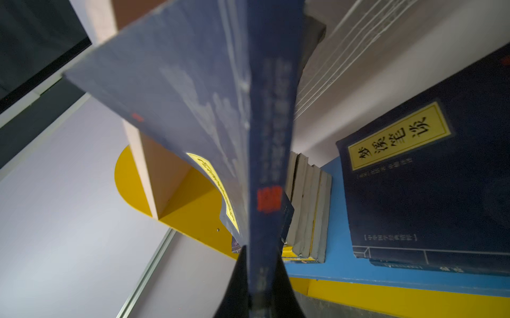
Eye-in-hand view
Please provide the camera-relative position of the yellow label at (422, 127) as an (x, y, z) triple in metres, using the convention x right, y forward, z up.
(0.142, 0.154, 0.021)
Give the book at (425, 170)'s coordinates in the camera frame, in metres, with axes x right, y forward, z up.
(0.138, 0.146, -0.013)
